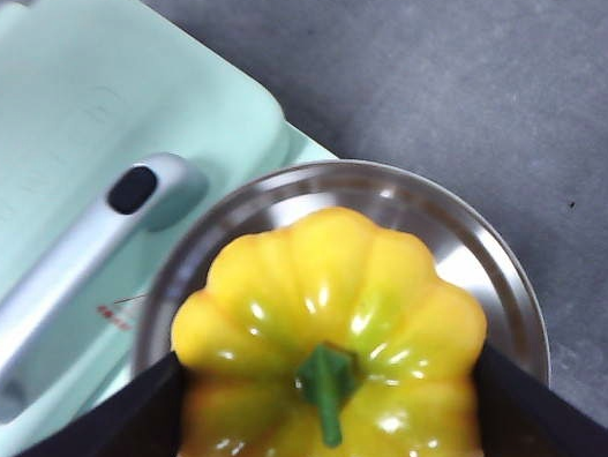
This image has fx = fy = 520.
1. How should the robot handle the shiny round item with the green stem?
Grip its sides gently, not the stem
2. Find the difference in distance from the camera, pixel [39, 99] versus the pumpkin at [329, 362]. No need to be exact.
18 cm.
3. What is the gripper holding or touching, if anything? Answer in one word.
Pumpkin
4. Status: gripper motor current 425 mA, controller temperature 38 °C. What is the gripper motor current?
425 mA
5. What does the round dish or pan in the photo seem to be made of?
Shiny metal, like stainless steel
